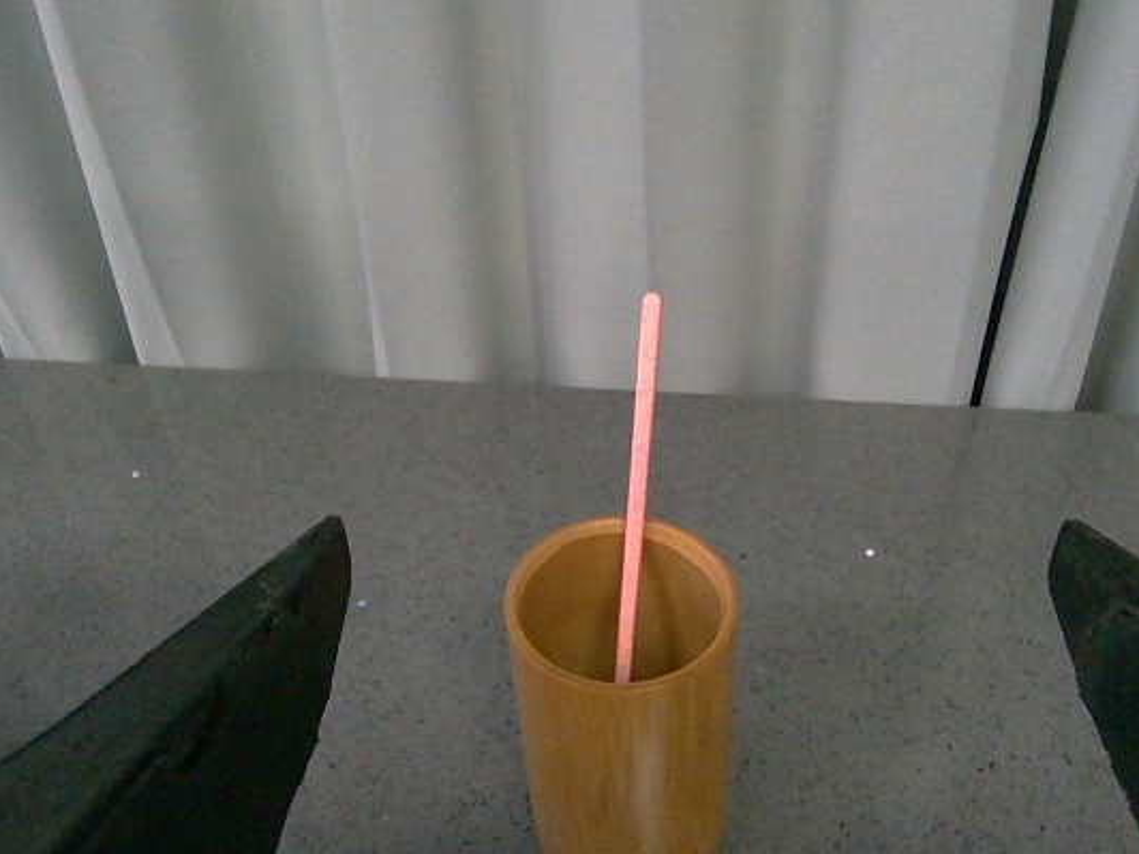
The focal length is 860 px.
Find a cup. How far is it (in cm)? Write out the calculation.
Location: (628, 758)
Edges: (514, 685), (731, 685)
Size in pixels = 731 - 514 = 217 px
Actual size ≈ 7.2 cm
Distance from the camera = focal length * actual size / size in pixels = 860 * 7.2 / 217 = 28.5 cm
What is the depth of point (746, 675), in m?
0.42
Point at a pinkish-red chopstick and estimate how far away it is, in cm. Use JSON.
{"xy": [628, 566], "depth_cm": 31.2}
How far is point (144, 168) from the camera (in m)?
0.60
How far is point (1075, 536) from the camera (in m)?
0.10
